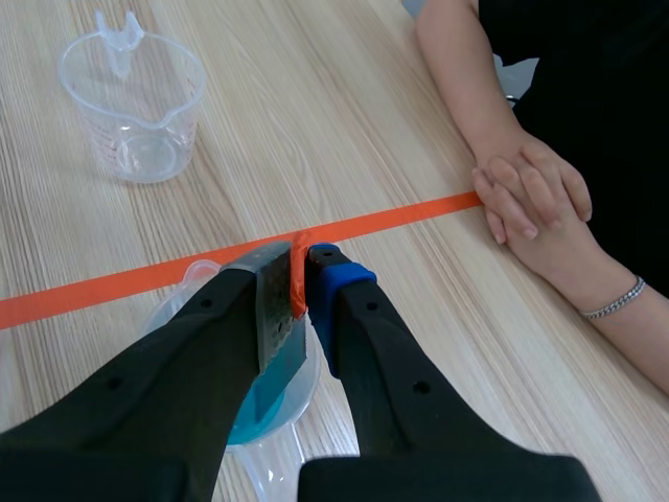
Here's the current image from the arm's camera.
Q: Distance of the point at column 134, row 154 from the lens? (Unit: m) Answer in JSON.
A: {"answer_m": 0.294}
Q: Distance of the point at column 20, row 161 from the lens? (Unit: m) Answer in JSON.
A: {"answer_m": 0.313}
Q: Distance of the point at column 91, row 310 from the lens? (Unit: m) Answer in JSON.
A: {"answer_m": 0.277}
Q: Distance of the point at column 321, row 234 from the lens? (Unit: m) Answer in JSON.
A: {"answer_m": 0.372}
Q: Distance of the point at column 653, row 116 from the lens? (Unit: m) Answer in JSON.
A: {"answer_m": 0.438}
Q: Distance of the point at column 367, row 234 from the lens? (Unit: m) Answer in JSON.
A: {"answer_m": 0.391}
